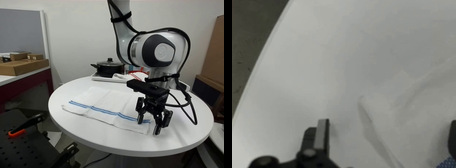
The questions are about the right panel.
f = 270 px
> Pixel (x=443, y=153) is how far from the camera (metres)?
0.171 m.
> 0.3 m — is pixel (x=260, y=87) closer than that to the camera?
Yep.
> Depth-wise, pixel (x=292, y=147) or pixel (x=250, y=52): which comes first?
Pixel (x=292, y=147).
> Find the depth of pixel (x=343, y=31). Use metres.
0.168 m.
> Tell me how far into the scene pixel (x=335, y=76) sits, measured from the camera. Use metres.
0.171 m.
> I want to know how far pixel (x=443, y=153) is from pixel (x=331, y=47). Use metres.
0.099 m.
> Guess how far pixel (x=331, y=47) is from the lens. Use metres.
0.169 m.
